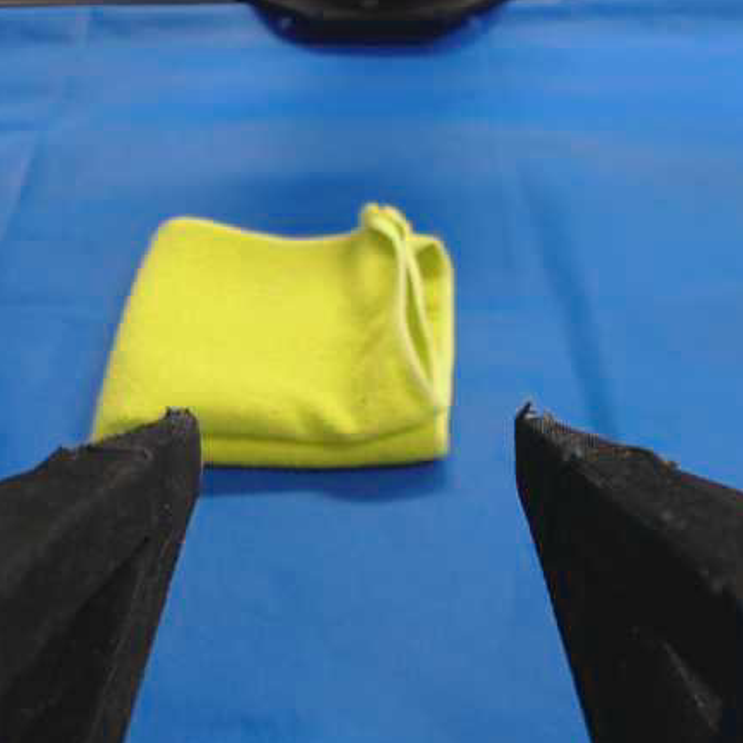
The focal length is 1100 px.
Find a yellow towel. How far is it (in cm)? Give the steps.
Position in the image: (307, 350)
Edge pixels: (116, 336), (451, 336)
Span in pixels = 451 - 116 = 335 px
Real span ≈ 14.5 cm
Depth = focal length * real span / span in pixels = 1100 * 14.5 / 335 = 47.6 cm
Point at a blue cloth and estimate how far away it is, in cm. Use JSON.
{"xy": [654, 178], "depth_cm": 60.0}
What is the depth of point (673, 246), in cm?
54.9
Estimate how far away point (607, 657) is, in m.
0.124
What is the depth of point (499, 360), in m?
0.485
